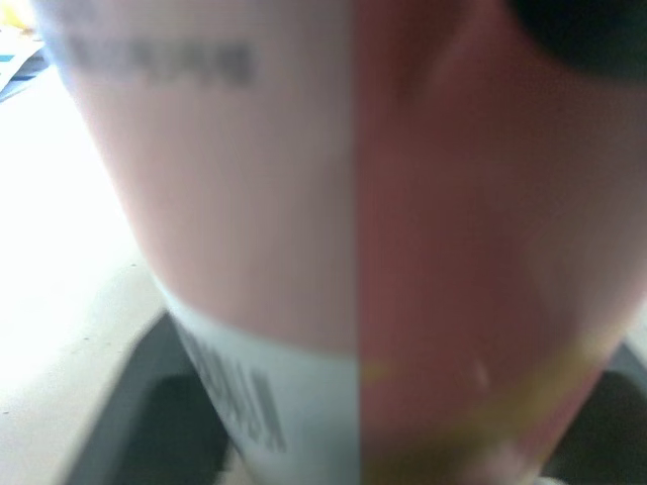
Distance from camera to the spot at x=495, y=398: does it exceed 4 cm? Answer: yes
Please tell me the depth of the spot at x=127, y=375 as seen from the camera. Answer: about 6.2 cm
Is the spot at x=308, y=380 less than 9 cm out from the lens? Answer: yes
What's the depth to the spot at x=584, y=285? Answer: about 5.7 cm
